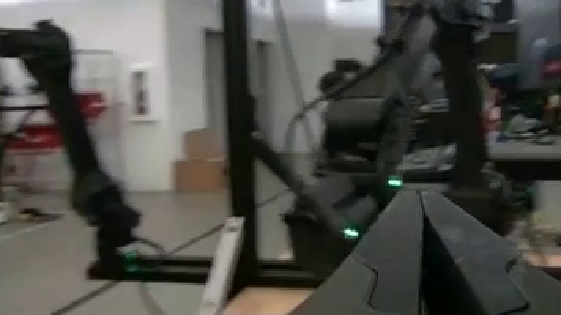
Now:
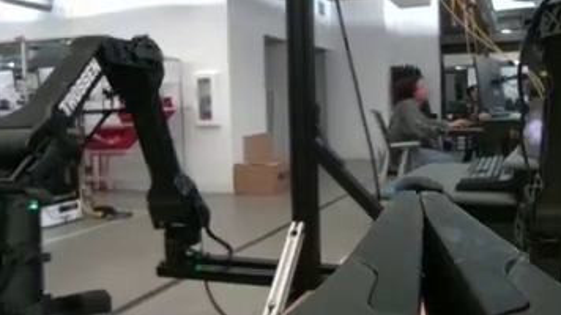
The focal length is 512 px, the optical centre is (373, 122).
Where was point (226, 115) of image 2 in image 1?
[163, 110]
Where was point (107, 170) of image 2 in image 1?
[33, 171]
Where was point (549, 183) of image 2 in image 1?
moved
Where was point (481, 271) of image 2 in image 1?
on the gripper
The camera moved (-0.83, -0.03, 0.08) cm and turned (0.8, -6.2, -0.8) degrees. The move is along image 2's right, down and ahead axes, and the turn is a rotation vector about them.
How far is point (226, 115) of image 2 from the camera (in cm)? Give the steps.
Same point in image 1: (163, 110)
Lens distortion: small
Corrected for the turn = (163, 110) rotated by (-0.8, 6.2, 0.8) degrees = (225, 115)
Disparity in x = 225 - 226 = -1 px, too small to triangulate
Estimated depth ≈ 533.5 cm
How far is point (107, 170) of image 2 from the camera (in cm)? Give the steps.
Same point in image 1: (33, 171)
Lens distortion: small
Corrected for the turn = (33, 171) rotated by (-0.8, 6.2, 0.8) degrees = (107, 171)
Disparity in y = 171 - 170 = 1 px, too small to triangulate
Estimated depth ≈ 515.5 cm
